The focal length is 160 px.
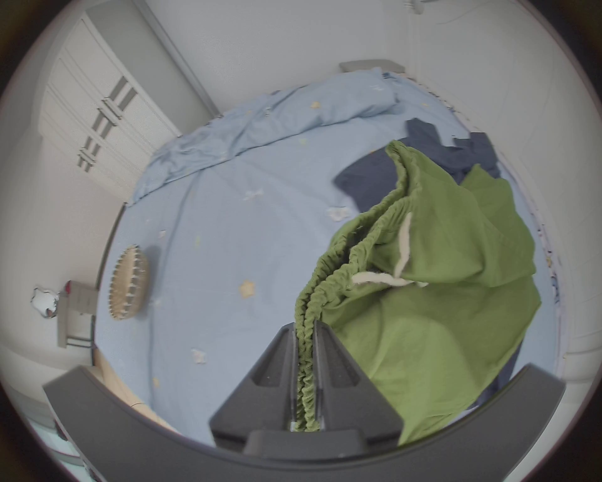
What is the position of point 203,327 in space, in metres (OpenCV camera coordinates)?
(-0.213, 0.189, 0.299)

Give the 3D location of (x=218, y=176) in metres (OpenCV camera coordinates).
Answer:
(-0.279, -0.221, 0.499)

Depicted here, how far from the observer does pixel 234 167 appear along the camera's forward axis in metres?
0.491

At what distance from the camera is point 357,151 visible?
1.215ft

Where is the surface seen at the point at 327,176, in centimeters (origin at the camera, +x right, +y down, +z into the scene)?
(6.5, -15.2, 36.2)

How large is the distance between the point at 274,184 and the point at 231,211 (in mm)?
135

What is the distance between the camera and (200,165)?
56.1 cm

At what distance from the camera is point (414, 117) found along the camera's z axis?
372 mm

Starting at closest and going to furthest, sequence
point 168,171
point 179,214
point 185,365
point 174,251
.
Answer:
point 185,365 < point 174,251 < point 179,214 < point 168,171

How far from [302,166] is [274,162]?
0.312 feet

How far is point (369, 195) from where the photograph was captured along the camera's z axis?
300mm

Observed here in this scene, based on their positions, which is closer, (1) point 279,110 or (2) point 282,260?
(2) point 282,260

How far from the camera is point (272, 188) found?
1.295ft

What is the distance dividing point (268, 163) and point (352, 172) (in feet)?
0.821

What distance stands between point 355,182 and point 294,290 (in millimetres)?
245

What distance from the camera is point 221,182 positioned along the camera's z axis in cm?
47.8

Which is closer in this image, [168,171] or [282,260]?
[282,260]

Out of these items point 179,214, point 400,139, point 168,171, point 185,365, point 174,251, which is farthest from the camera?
point 168,171

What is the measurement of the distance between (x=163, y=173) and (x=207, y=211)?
1.672 feet

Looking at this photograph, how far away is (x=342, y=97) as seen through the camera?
40.7cm

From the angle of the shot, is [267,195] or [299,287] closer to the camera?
[299,287]

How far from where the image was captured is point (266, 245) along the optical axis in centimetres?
33.3

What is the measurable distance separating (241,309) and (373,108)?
2.147 ft
